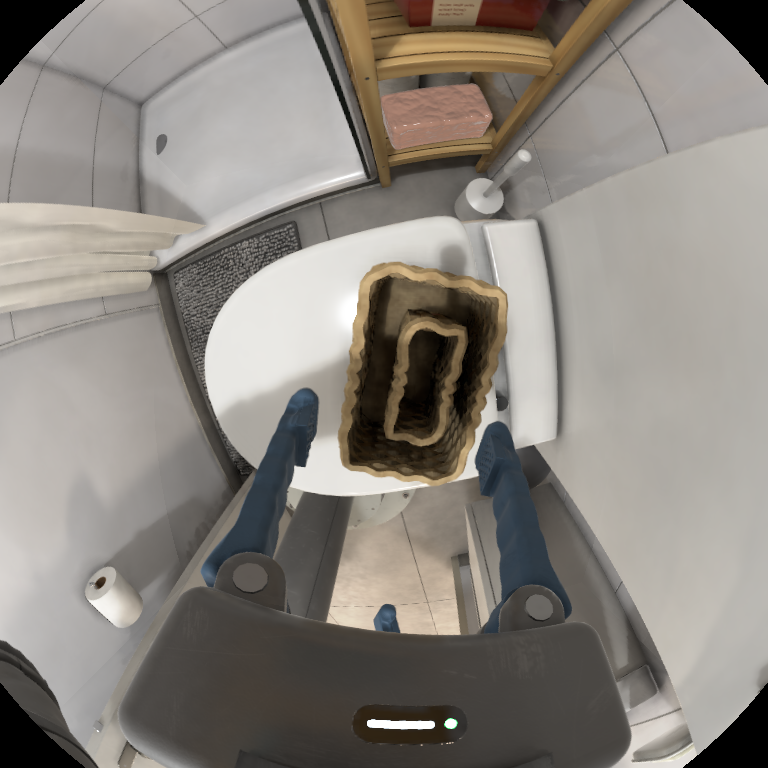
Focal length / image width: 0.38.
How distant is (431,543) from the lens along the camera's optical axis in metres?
1.080

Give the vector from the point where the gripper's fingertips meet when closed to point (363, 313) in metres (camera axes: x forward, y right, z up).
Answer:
(0.057, -0.026, 0.085)

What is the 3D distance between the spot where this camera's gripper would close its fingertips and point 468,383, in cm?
13.7

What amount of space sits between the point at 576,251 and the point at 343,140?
0.658 m

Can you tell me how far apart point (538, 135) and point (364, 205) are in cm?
49.0

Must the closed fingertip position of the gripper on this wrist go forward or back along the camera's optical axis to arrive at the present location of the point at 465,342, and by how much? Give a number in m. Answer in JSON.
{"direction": "forward", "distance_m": 0.069}

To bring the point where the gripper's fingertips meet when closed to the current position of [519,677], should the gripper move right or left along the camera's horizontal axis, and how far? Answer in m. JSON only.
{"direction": "right", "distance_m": 0.016}

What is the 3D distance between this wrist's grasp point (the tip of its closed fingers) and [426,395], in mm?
193

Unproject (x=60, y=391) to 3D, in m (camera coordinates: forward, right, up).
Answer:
(0.375, -0.744, -0.017)

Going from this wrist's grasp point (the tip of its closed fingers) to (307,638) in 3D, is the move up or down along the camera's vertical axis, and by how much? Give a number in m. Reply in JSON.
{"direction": "down", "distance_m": 0.019}

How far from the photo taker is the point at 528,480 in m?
0.638

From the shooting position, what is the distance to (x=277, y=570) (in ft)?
0.198

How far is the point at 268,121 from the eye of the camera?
560 millimetres

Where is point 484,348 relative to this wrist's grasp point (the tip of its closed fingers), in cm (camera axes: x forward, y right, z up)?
(8.0, 8.1, 6.0)

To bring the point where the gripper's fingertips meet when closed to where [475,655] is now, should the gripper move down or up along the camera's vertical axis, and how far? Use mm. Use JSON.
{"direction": "down", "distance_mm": 25}

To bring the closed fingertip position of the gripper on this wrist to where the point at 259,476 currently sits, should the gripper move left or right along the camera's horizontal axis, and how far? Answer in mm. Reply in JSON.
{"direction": "left", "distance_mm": 55}

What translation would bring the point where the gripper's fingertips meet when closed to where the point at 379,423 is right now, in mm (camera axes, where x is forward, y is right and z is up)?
(202, -16, -23)

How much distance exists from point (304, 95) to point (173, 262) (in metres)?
0.666

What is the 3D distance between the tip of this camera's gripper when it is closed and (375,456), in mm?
140

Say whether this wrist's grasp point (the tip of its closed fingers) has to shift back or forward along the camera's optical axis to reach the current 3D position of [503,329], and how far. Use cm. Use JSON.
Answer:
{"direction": "forward", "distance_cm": 5.3}
